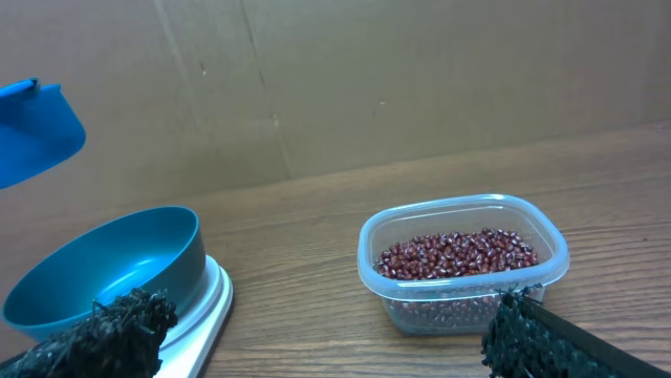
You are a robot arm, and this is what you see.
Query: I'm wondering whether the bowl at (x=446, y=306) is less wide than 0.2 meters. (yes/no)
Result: yes
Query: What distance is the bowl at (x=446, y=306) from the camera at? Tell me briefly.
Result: The bowl at (x=446, y=306) lies at roughly 9.9 inches from the camera.
